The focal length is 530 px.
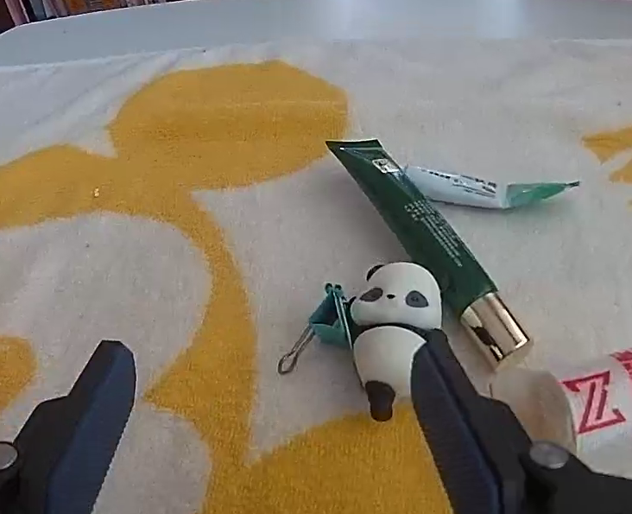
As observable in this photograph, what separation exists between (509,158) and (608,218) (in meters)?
0.061

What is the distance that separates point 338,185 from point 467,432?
18.3 centimetres

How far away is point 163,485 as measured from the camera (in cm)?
16.0

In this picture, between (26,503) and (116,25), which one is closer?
(26,503)

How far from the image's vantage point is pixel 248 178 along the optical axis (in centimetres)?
26.5

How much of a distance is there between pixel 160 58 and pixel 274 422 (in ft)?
1.020

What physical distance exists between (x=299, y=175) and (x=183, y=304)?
0.090 m

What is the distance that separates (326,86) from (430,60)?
0.076 m

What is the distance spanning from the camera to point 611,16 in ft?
1.228

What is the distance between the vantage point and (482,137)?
0.878 ft

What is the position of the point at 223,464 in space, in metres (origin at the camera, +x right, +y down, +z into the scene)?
(-0.030, 0.069, 0.165)

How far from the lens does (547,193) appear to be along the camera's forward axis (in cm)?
22.1

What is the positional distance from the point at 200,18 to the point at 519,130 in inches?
12.16

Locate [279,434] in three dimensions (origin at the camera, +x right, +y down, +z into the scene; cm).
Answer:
(-1.2, 6.0, 17.1)

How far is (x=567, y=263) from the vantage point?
207mm

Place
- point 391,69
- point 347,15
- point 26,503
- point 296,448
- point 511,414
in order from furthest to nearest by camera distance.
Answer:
1. point 347,15
2. point 391,69
3. point 296,448
4. point 511,414
5. point 26,503

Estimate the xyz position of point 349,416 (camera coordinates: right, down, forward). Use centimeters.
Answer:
(1.2, 5.4, 17.4)

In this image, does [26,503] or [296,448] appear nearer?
[26,503]

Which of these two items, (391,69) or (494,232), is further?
(391,69)

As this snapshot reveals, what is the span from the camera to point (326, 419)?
6.85 inches

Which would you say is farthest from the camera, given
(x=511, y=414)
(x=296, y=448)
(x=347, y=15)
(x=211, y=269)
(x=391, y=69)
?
(x=347, y=15)

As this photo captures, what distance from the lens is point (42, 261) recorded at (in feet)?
0.780

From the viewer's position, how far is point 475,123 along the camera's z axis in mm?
277
